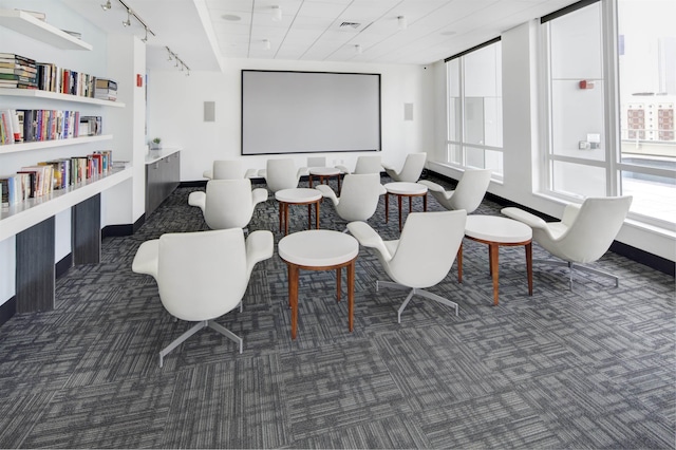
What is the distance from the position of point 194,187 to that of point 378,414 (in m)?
8.31

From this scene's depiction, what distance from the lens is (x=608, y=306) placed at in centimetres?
305

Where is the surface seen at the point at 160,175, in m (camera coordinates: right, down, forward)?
(-3.00, -0.83, 6.67)

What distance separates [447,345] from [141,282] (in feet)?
9.00

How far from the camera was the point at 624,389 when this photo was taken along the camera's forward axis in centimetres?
207

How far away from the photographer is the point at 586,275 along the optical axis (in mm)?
3678

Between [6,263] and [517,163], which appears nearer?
[6,263]

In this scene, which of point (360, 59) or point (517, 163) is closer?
point (517, 163)

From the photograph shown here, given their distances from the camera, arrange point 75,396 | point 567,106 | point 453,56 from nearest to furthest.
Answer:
point 75,396 < point 567,106 < point 453,56

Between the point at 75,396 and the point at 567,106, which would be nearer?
the point at 75,396

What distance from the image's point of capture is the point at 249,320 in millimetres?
2902

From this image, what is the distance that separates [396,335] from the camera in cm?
267

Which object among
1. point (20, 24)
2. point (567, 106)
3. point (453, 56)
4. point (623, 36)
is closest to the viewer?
point (20, 24)

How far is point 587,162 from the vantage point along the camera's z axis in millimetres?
5152

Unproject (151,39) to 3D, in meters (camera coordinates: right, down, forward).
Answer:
(-2.69, -2.68, 5.72)

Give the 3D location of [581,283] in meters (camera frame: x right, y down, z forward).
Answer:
(2.15, 0.52, 3.49)

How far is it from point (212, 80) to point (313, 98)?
7.62ft

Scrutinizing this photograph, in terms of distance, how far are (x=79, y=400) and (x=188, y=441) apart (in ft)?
2.34

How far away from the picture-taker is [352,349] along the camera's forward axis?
251cm

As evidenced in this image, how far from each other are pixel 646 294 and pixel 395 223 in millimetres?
3141

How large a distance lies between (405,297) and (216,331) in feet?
4.94

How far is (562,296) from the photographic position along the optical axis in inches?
128

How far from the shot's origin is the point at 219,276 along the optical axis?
7.42 ft
